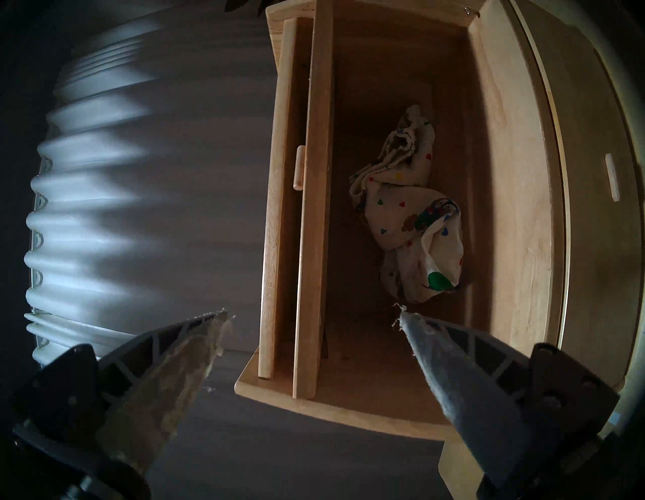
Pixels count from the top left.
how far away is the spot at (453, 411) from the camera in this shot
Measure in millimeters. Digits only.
67

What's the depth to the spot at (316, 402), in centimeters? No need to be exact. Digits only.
19

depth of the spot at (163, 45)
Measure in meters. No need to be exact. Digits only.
1.09

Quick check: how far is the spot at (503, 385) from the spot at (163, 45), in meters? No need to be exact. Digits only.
1.80

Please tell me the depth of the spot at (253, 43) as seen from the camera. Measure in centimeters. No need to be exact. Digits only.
105

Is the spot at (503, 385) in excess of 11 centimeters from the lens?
nope

